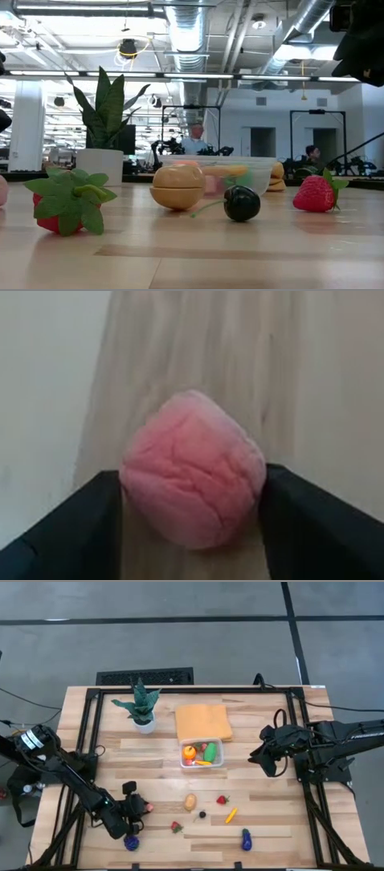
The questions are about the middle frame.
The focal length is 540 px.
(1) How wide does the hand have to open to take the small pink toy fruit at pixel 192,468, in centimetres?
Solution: 2.8cm wide.
